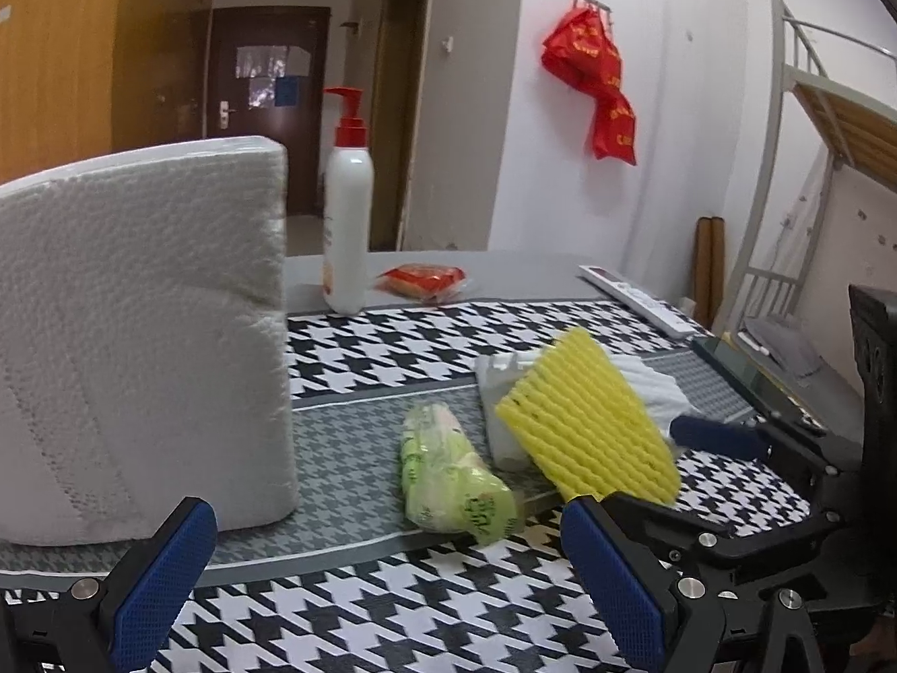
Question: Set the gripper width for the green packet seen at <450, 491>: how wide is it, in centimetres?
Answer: ~4.1 cm

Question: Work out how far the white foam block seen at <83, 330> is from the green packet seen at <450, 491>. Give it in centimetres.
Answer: ~14.8 cm

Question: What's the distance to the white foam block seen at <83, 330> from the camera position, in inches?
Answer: ~4.0 in

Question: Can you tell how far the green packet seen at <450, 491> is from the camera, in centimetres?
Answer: ~16.5 cm

